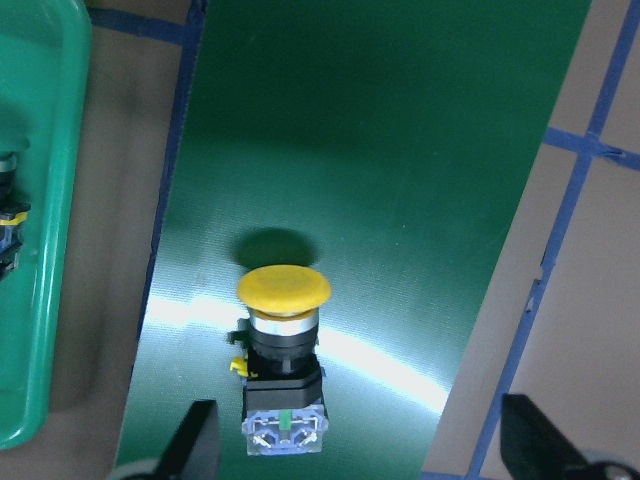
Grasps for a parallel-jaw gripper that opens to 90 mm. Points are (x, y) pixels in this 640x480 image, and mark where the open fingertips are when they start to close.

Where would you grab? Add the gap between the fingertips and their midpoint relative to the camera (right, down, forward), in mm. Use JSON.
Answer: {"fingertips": [[219, 352], [343, 351]], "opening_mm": 55, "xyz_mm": [-18, 50, 207]}

